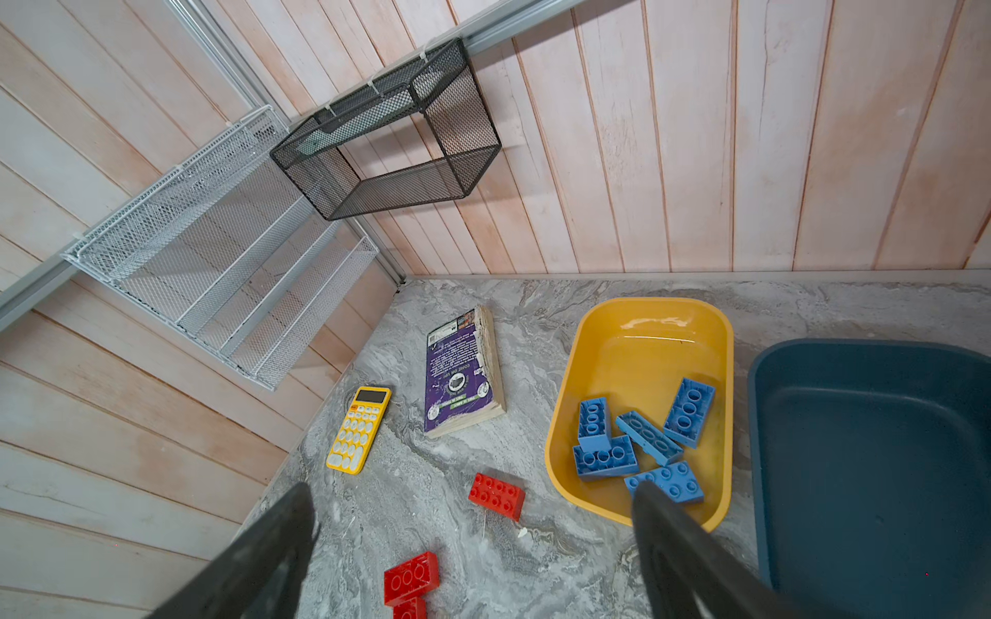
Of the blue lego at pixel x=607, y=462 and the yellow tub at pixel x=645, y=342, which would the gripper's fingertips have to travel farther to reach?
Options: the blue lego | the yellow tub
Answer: the yellow tub
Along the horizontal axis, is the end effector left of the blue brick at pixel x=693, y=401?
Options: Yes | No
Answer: Yes
